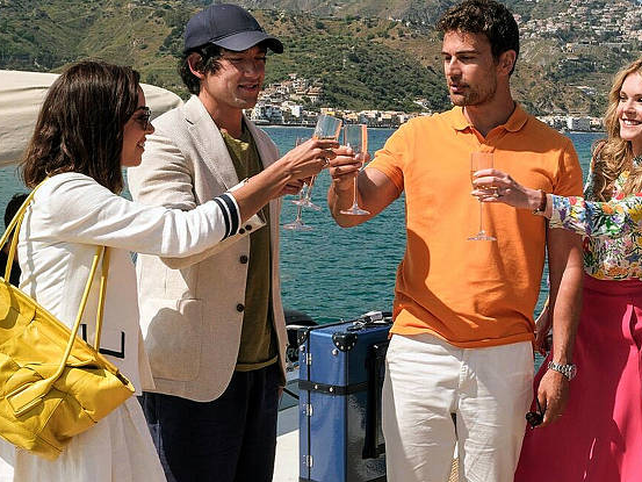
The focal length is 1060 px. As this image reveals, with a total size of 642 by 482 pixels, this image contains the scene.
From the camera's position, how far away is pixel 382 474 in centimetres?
410

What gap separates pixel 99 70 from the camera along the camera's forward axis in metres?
2.52

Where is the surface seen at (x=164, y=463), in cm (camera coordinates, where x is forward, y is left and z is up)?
(312, 46, -65)

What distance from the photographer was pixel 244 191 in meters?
2.62

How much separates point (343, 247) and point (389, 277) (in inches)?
259

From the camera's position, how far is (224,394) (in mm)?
3129

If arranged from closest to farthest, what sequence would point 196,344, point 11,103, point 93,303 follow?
point 93,303, point 196,344, point 11,103

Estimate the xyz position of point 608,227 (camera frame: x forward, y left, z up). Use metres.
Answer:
(3.13, -0.85, 0.04)

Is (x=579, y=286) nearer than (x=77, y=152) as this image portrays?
No

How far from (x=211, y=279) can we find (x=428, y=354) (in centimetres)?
67

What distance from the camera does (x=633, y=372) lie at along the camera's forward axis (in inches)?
129

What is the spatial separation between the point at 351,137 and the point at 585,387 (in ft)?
3.78

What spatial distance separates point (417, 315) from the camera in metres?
3.14

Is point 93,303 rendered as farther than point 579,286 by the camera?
No

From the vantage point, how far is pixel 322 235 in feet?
135

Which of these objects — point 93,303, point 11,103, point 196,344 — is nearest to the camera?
point 93,303

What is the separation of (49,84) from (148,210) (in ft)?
7.60

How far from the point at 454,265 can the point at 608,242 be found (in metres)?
0.53

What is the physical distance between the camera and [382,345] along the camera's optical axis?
13.0 ft

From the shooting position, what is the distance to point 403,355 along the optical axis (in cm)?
316

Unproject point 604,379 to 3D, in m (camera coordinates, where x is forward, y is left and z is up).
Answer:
(3.29, -0.88, -0.43)

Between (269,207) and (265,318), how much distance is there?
1.13 ft
